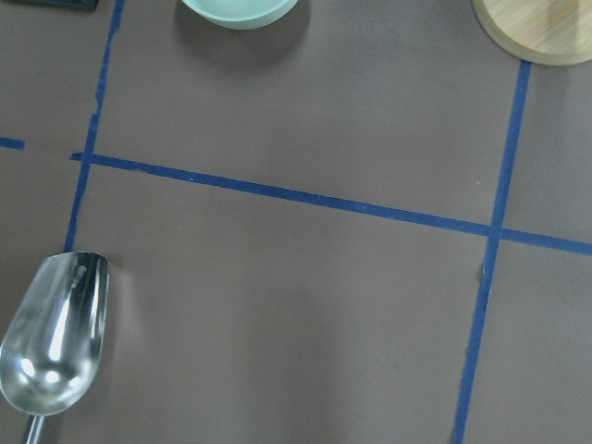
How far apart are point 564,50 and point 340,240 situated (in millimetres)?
261

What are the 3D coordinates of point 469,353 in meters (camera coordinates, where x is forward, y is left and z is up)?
(0.386, -0.155, -0.120)

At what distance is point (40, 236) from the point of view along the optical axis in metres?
0.439

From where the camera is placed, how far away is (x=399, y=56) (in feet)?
1.325

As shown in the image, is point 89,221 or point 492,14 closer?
point 492,14

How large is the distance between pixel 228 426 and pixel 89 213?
0.829ft

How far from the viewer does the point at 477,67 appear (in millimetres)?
395

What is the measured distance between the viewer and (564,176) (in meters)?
0.383

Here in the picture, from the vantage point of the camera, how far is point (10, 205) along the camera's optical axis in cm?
44.5

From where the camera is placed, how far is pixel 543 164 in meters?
0.385

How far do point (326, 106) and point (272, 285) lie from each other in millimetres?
179

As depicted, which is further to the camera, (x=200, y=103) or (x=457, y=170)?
(x=200, y=103)

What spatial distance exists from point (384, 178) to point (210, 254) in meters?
0.182

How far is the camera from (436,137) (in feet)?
1.302

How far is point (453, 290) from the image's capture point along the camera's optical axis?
0.389 m

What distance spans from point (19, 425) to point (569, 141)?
1.966 ft

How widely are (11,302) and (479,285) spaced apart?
464 millimetres

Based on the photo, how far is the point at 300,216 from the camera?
40.8 centimetres

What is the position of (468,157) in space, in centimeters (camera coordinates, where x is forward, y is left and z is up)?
(39.3, -15.7, 5.8)

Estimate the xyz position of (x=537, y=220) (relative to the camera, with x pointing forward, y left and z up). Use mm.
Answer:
(384, -216, 0)

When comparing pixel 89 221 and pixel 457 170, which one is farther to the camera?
pixel 89 221
